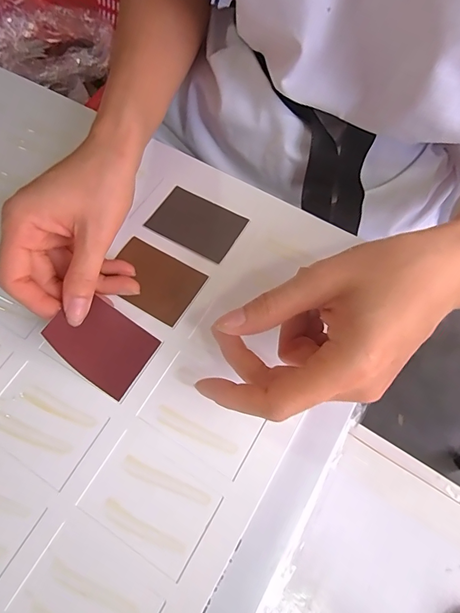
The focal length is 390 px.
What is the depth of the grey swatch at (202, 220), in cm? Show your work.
Opposite edges: (160, 205), (234, 243)
True span ≈ 6.5 cm
Apparent span = sqrt((234 - 160)^2 + (243 - 205)^2) = 83 px
Distance = focal length * true span / apparent span = 390 * 6.5 / 83 = 30.5 cm
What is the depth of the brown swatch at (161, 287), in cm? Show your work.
Opposite edges: (116, 256), (191, 301)
True span ≈ 6.2 cm
Apparent span = sqrt((191 - 116)^2 + (301 - 256)^2) = 87 px
Distance = focal length * true span / apparent span = 390 * 6.2 / 87 = 27.8 cm
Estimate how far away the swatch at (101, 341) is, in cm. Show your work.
Opposite edges: (58, 311), (140, 373)
True span ≈ 6.6 cm
Apparent span = sqrt((140 - 58)^2 + (373 - 311)^2) = 103 px
Distance = focal length * true span / apparent span = 390 * 6.6 / 103 = 25.0 cm
